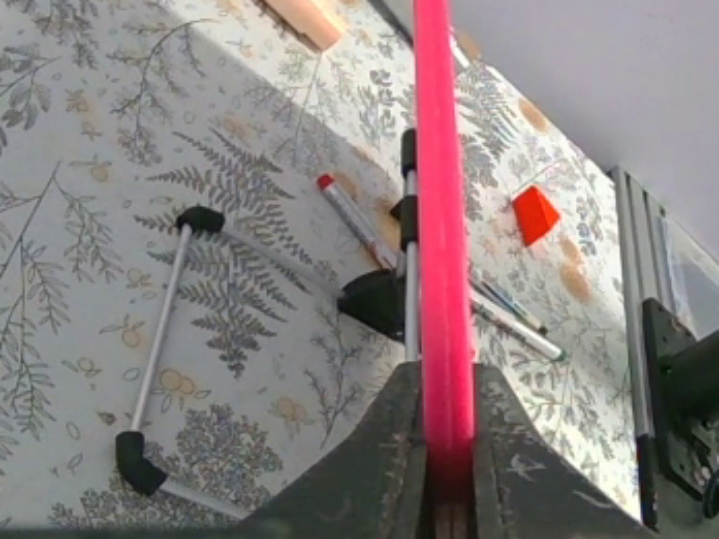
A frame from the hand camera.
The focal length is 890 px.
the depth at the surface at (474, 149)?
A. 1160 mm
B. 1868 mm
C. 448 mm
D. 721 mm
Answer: D
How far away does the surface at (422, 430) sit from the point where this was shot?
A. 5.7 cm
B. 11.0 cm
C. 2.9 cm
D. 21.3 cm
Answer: B
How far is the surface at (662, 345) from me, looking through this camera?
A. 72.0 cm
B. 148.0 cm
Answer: A
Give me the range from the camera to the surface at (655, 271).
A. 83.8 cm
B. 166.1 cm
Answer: A
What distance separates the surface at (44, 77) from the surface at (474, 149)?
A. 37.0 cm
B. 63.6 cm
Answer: A
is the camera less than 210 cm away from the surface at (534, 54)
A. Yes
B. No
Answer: A
